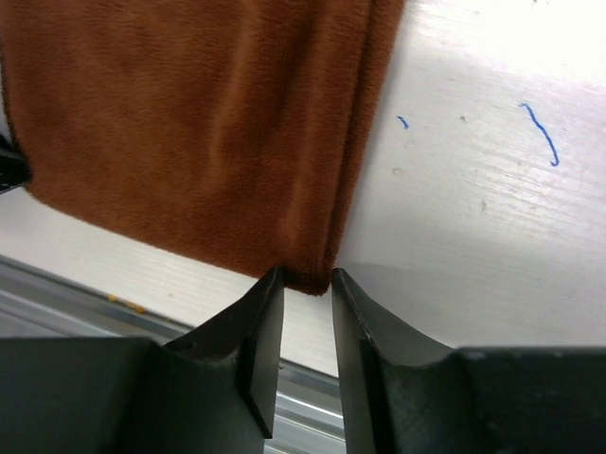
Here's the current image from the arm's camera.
### Is pixel (43, 239) or pixel (271, 24) the nearer one?
pixel (271, 24)

### How far is pixel (367, 235) from me, looking through this camera?
15.2 cm

### Estimate the distance that separates pixel (271, 24) and pixel (174, 84).
4.6 cm

### What's the camera depth reading for pixel (174, 84)?
14.1 cm

### Tell me how far into the scene pixel (293, 28) sits, measured from the camera.
12.1 cm

